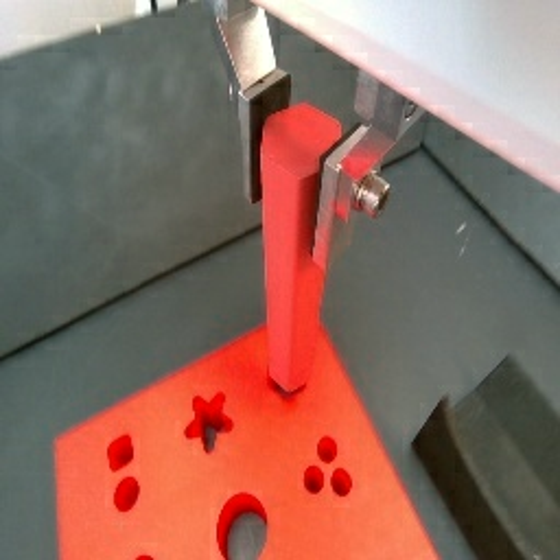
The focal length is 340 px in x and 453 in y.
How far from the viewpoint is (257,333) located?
31.1cm

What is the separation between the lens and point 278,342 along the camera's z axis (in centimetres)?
21.2

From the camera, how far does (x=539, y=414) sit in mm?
289

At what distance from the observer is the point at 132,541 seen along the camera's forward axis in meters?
0.235

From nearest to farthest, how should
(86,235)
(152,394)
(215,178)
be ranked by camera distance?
(152,394)
(86,235)
(215,178)

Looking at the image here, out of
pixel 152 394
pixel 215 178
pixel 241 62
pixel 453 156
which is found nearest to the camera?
pixel 241 62

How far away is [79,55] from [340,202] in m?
0.354

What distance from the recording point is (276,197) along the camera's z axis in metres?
0.136

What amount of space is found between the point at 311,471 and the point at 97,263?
0.915ft

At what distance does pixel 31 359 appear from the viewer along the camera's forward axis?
359 millimetres

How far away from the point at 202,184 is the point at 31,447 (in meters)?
0.261

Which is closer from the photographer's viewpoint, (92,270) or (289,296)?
(289,296)

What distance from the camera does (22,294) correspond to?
1.158 feet

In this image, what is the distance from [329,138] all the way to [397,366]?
0.859 ft

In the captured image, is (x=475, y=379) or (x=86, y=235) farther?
(x=86, y=235)

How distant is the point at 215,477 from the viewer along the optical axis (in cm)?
25.4

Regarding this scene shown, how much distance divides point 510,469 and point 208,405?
26.1 cm

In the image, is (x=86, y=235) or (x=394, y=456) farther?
(x=86, y=235)

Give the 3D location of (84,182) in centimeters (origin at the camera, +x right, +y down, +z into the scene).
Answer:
(-20.1, -8.0, 36.1)

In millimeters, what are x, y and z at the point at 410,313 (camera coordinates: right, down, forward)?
(150, 26, 375)

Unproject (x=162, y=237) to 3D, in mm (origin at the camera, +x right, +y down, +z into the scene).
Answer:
(-127, -39, 395)

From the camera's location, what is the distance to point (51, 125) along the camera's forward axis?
34.7 centimetres
